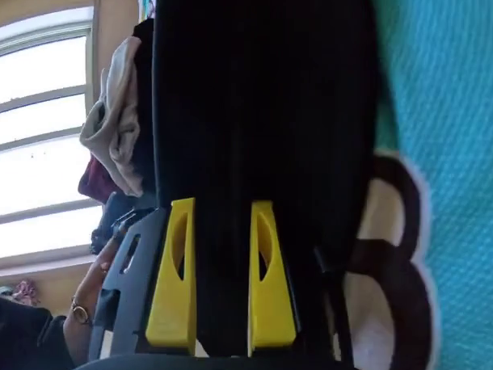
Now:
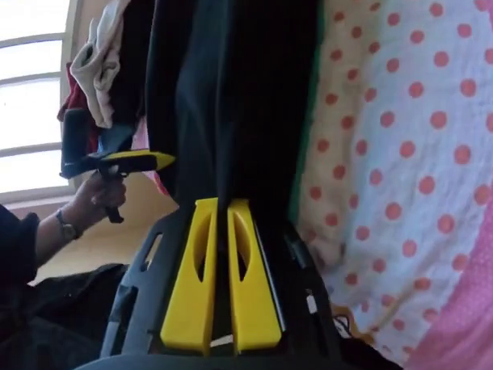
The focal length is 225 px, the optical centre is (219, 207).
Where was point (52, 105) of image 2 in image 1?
[80, 161]
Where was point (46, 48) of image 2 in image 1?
[69, 103]
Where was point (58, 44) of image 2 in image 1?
[80, 97]
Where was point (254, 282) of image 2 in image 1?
moved
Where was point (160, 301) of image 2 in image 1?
on the gripper
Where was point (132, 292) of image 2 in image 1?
on the gripper
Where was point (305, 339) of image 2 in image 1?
on the gripper
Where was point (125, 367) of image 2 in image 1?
on the gripper
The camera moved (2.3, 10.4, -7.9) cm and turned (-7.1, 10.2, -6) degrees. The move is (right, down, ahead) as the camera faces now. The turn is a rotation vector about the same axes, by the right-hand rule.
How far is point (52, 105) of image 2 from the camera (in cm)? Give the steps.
Same point in image 1: (80, 161)
Lens distortion: too large to triangulate
Depth by eye ≈ 121.6 cm
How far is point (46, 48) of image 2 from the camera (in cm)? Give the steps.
Same point in image 1: (69, 103)
Lens distortion: too large to triangulate
Depth by eye ≈ 103.8 cm
